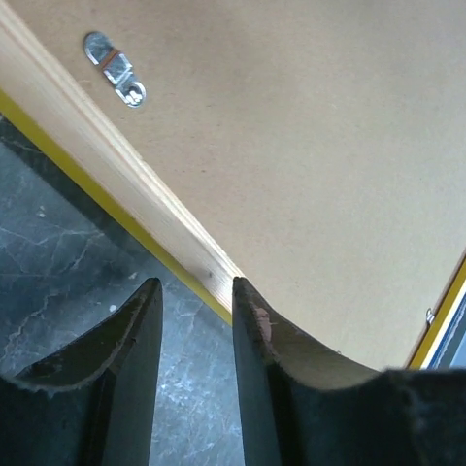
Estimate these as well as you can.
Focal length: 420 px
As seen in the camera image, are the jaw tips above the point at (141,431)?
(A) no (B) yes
B
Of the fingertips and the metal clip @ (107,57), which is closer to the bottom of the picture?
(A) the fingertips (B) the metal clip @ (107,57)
A
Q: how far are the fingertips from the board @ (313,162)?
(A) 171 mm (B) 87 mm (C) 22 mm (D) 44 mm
B
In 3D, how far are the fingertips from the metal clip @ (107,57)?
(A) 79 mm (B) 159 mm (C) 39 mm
A
